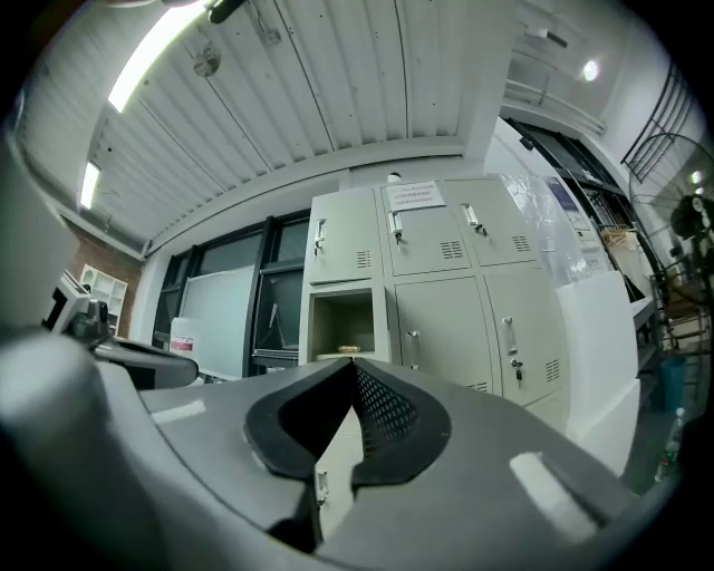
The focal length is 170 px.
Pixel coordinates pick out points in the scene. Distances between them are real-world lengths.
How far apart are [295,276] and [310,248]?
1012mm

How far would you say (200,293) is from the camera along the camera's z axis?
1811 millimetres

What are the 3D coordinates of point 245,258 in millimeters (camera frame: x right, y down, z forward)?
(-1375, -288, 1860)

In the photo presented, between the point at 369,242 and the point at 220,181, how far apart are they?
222.8cm

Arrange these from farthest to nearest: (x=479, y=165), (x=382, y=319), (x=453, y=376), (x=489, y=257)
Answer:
(x=479, y=165) > (x=489, y=257) > (x=453, y=376) > (x=382, y=319)

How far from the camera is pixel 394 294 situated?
1.660 feet

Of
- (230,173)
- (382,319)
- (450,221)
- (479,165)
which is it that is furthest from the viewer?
(230,173)

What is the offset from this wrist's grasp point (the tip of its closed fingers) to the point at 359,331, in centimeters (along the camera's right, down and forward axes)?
(2.2, 22.2, 79.1)

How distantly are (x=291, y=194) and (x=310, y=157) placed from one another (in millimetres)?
435

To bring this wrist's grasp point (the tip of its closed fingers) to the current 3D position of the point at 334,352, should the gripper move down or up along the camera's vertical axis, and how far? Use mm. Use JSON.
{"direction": "down", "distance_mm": 237}

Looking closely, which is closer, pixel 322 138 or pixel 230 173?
pixel 322 138

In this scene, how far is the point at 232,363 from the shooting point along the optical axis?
138.0cm

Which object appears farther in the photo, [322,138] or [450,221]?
[322,138]

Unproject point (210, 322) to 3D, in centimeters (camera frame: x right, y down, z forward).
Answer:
(-175.0, 49.5, 160.8)

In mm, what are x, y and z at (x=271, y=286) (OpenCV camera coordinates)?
(-862, 47, 1594)

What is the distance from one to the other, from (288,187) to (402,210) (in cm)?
145.8

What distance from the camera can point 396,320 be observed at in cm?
47.9

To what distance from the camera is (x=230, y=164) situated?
4.499ft

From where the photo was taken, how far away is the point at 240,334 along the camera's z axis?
146.6 centimetres

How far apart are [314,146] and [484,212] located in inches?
64.12

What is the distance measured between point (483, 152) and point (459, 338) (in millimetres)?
1758

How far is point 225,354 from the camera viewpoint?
142.8cm

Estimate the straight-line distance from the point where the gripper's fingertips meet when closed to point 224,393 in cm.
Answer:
7.3

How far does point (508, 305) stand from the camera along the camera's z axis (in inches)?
16.33

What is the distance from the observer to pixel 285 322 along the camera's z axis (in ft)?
4.849

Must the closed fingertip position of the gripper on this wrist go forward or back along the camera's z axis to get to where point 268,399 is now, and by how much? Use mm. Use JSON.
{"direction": "back", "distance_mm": 53}
